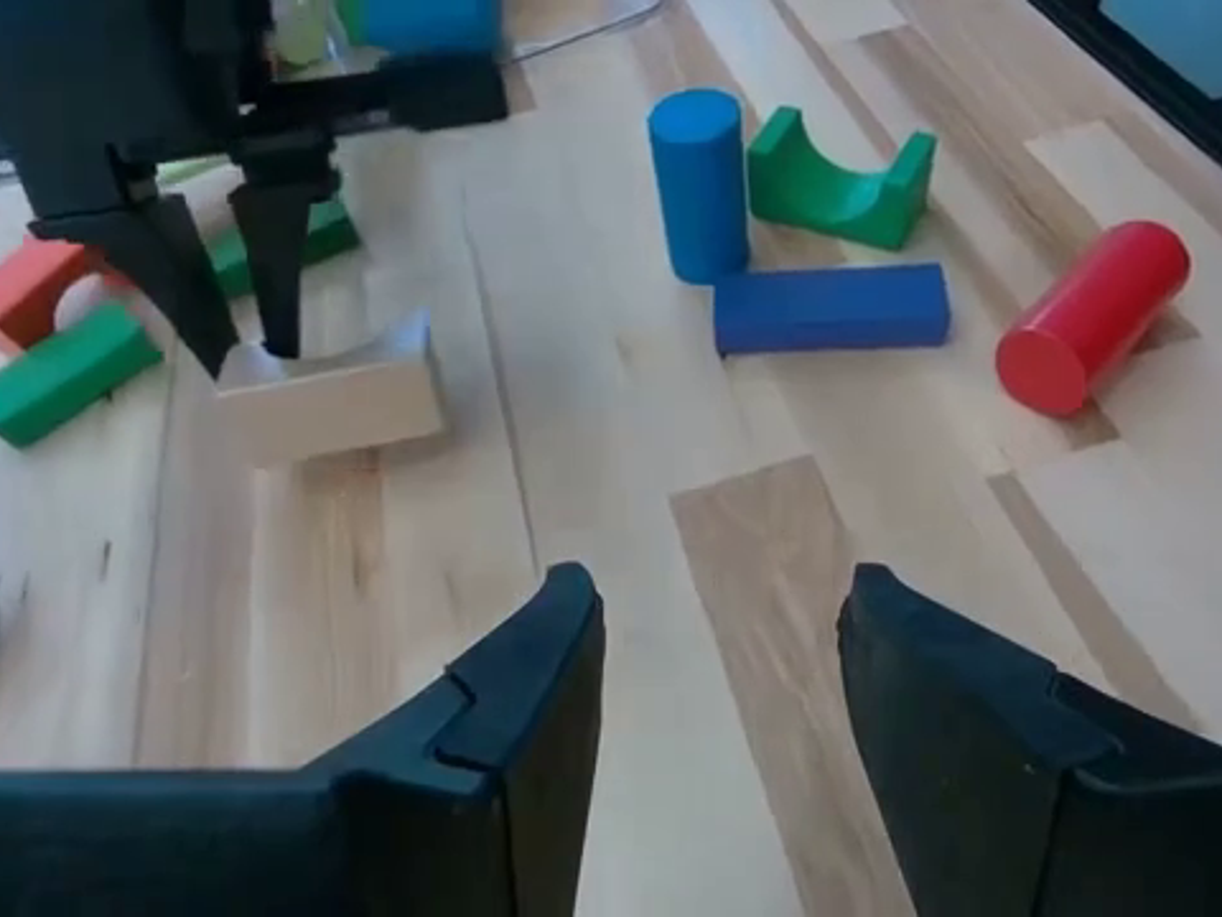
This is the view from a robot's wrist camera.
> If the red cylinder located at (1073, 334) is towed to the left on screen, is it being pulled toward the blue cylinder located at (693, 123)?
yes
> With x set to the green arch's center column, would img[:, x:] contain the red cylinder located at (1073, 334)'s center?
yes
